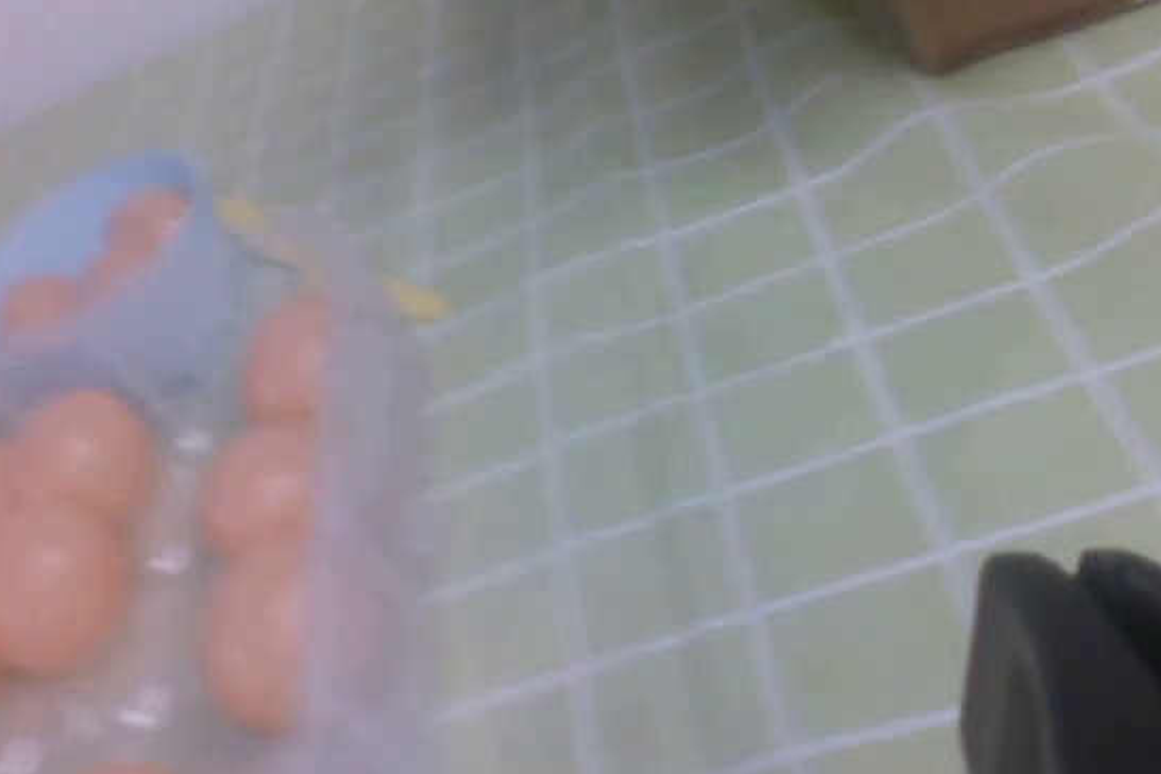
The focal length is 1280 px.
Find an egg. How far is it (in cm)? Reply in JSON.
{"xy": [49, 579], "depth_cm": 40.1}
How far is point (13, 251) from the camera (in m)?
0.554
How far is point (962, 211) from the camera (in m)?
0.377
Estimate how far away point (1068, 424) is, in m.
0.307
